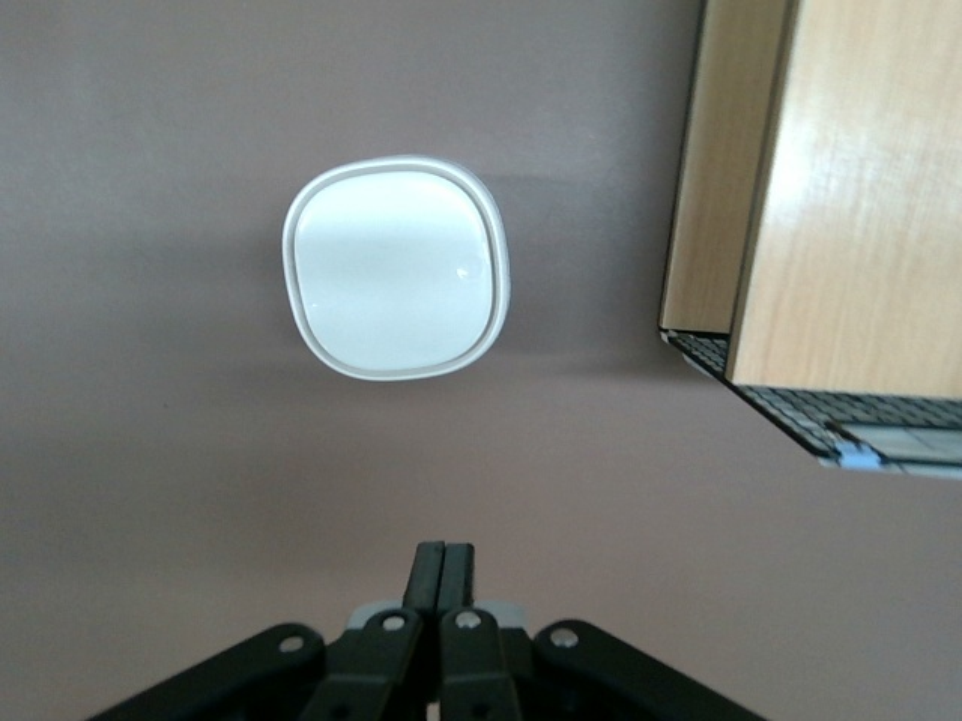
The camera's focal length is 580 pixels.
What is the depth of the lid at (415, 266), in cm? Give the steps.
True size ~ 13.3 cm
Edges: (287, 282), (507, 255)
Size in pixels = sqrt((507 - 287)**2 + (282 - 255)**2) = 222 px
Distance = focal length * true size / size in pixels = 580 * 13.3 / 222 = 34.7 cm
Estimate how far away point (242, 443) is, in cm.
51.8
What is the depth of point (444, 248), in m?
0.341
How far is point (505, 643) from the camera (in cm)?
10.1
